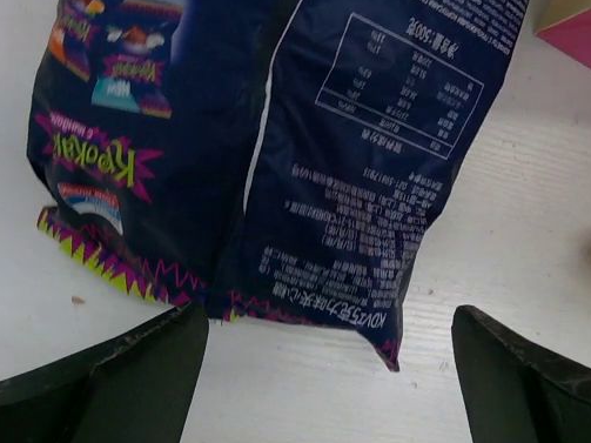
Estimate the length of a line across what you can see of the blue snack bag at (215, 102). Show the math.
Actual size ≈ 17.0 cm
Opposite edges: (44, 54), (458, 171)
Size in pixels = √((458 − 44)² + (171 − 54)²) = 430 px
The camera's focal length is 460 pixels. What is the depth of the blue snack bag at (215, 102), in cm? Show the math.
Depth = focal length × actual size ÷ size in pixels = 460 × 17.0 ÷ 430 = 18.2 cm
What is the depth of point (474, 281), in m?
0.253
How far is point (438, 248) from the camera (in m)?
0.247
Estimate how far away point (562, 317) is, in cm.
26.2
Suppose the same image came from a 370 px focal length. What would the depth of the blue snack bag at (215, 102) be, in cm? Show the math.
Depth = focal length × actual size ÷ size in pixels = 370 × 17.0 ÷ 430 = 14.6 cm
